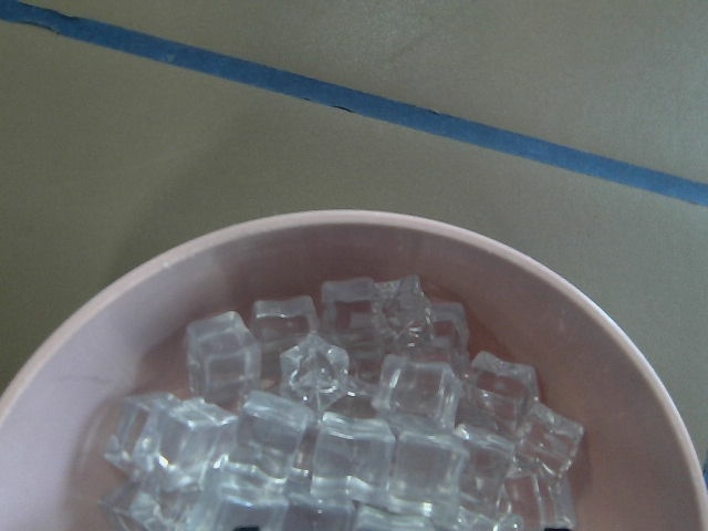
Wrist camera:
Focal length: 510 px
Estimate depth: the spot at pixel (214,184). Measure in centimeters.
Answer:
Close to 22.3cm.
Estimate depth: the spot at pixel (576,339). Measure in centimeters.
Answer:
Close to 15.0cm.
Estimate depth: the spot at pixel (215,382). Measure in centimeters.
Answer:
Close to 17.9cm.
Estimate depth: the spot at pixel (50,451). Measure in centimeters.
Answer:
Close to 15.0cm.
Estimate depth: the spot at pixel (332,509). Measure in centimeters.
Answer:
Close to 16.7cm.
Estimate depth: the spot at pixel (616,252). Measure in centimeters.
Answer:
Close to 23.8cm.
